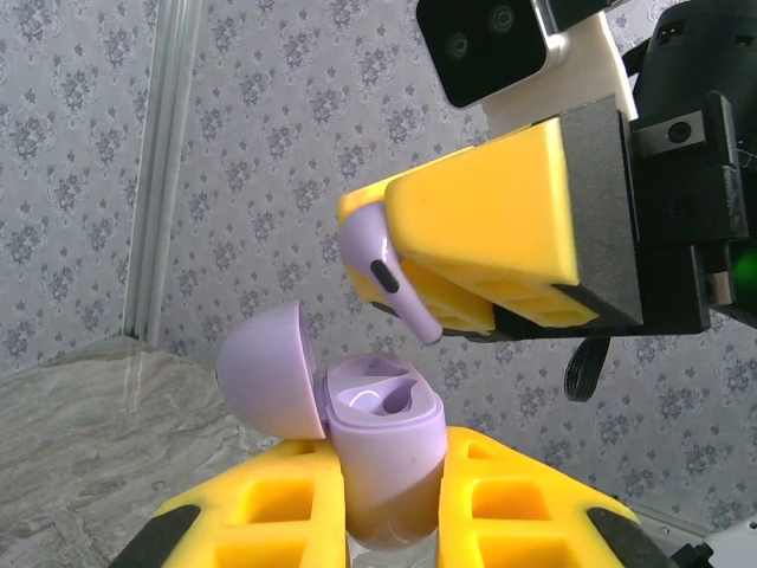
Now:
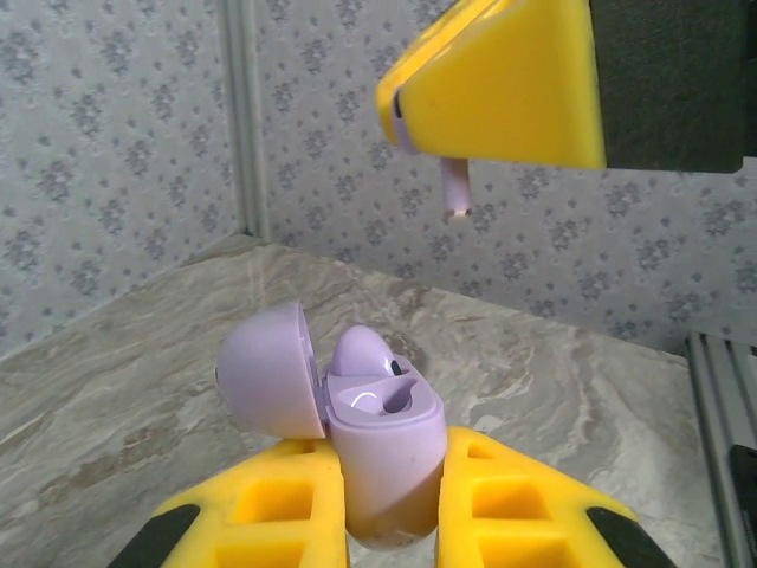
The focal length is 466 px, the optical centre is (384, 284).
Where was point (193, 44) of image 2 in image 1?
[115, 143]
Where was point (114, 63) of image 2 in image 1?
[21, 147]
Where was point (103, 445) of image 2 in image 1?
out of view
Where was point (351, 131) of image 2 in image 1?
[263, 250]
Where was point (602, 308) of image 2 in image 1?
hidden
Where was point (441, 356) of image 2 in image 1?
hidden
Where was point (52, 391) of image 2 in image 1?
out of view
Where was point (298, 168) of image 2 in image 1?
[202, 276]
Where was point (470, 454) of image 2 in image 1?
on the gripper
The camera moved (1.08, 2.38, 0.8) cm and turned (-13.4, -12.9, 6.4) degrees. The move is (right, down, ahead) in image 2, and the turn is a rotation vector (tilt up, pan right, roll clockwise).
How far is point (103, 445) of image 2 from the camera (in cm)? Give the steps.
Same point in image 1: out of view, so can't triangulate
Depth ~ 41.9 cm
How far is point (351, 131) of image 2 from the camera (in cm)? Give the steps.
Same point in image 1: (263, 250)
Lens distortion: small
With the camera's turn undone = (263, 250) rotated by (13.4, 12.9, -6.4) degrees = (359, 148)
Shift in y = 148 - 131 = 17 px
Pixels from centre = 148 - 284 = -136 px
Depth = (focal length * move down - pixels from centre * move ahead) / shift = (466 * 2.38 - (-136) * 0.8) / 17 = (1109.08 - (-108.8)) / 17 = 1217.88 / 17 = 71.6 cm
